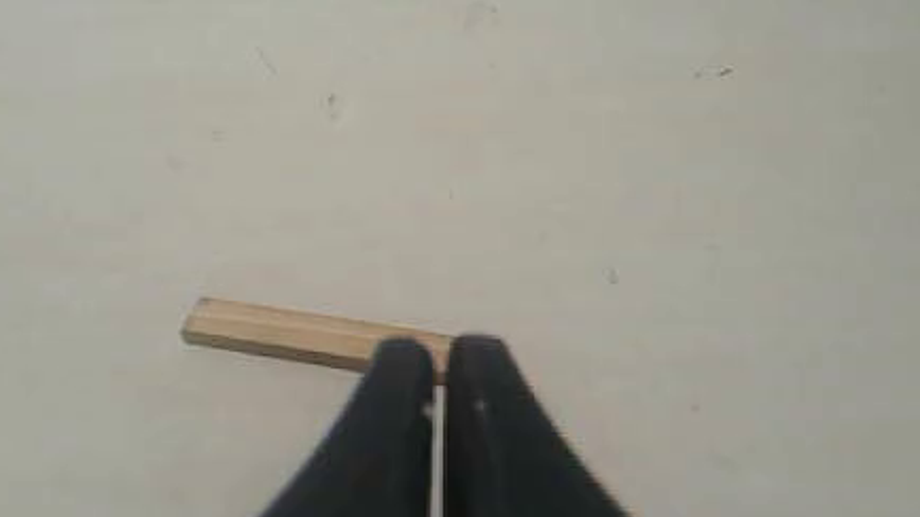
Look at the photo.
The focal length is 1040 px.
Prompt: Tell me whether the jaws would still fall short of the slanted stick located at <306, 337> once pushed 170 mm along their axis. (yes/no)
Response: yes

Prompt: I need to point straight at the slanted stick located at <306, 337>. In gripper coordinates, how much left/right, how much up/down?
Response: You'd move 48 mm left and 130 mm down.

